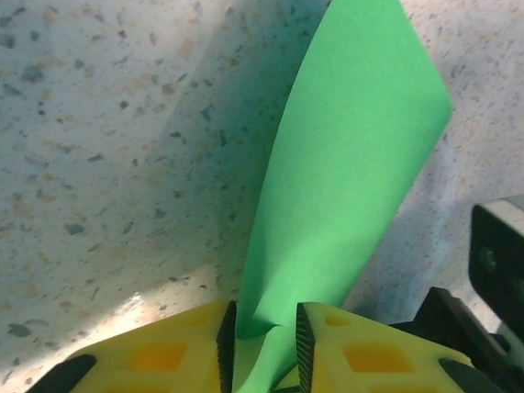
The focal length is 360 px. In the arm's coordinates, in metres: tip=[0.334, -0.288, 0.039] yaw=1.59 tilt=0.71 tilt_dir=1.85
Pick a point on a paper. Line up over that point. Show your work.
Paper: at (353, 151)
Going straight down, the gripper lands at: (211, 276)
Gap right in the picture ≈ 0.049 m
Gap up in the picture ≈ 0.035 m
Picture right, in the arm's axes = (cos(yaw), sin(yaw)) = (cos(1.59), sin(1.59)) = (-0.019, 1.000)
Picture up, in the arm's axes = (-sin(yaw), cos(yaw)) = (-1.000, -0.019)
Move = gap right × picture right + gap up × picture up = 0.049 × (-0.019, 1.000) + 0.035 × (-1.000, -0.019) = (-0.036, 0.048) m
New position = tip + move = (0.334, -0.288) + (-0.036, 0.048) = (0.298, -0.240) m
Length of the move = √((-0.036)² + 0.048²) = 0.060 m
Lined up before moving (within 0.02 m)? 0.060 ≥ 0.02, so no
